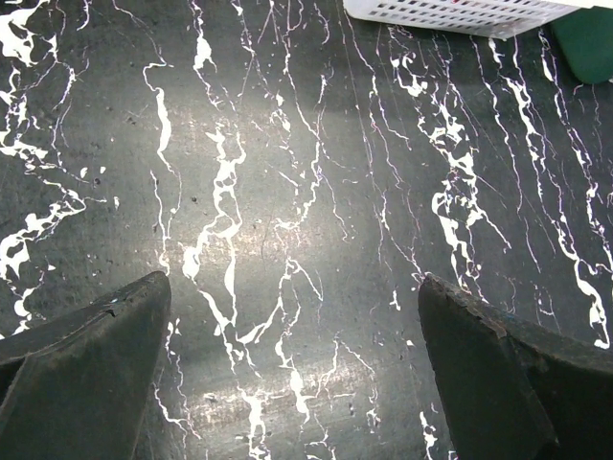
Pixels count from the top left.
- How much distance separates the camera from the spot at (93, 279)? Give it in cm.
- Roughly 25.9 centimeters.
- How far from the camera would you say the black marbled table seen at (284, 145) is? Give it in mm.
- It's about 325 millimeters away.
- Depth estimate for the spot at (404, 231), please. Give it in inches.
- I'd estimate 13.7 inches.
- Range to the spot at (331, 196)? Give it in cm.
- The depth is 33.0 centimeters.
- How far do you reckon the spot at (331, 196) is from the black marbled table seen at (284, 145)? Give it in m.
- ~0.055 meters
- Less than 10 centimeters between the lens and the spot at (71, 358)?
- yes
